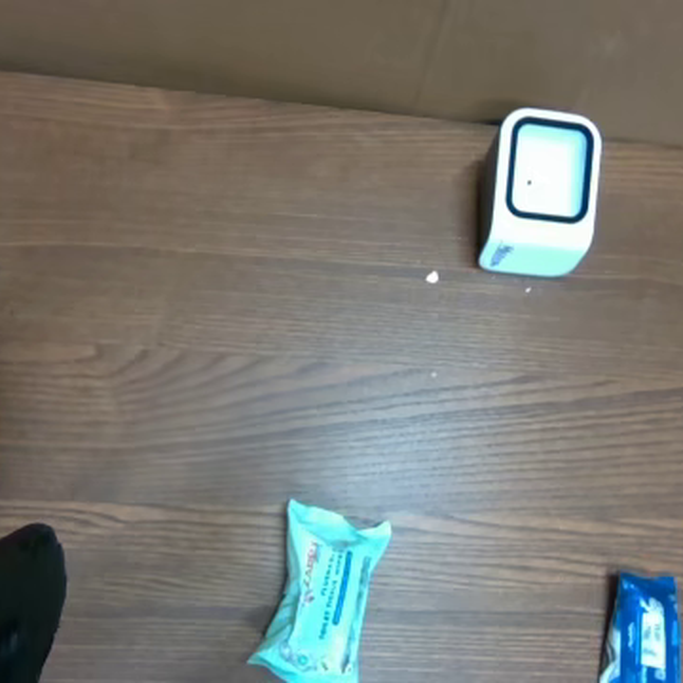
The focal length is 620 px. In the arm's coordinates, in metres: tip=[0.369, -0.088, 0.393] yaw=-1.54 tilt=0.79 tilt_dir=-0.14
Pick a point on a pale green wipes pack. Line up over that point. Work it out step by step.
Pale green wipes pack: pixel (308, 651)
Where the gripper would land: (289, 548)
Gap right in the image: about 0.016 m
Gap up in the image: about -0.068 m
Image right, in the arm's axes = (cos(yaw), sin(yaw)) = (cos(-1.54), sin(-1.54)) = (0.031, -1.000)
Image up, in the arm's axes = (-sin(yaw), cos(yaw)) = (1.000, 0.031)
Move = gap right * image right + gap up * image up = 0.016 * (0.031, -1.000) + (-0.068) * (1.000, 0.031) = (-0.068, -0.018) m
New position = tip + move = (0.369, -0.088) + (-0.068, -0.018) = (0.301, -0.106) m
Distance to move = sqrt((-0.068)^2 + (-0.018)^2) = 0.070 m
Lined up to begin with (within 0.02 m)? 0.070 >= 0.02, so no
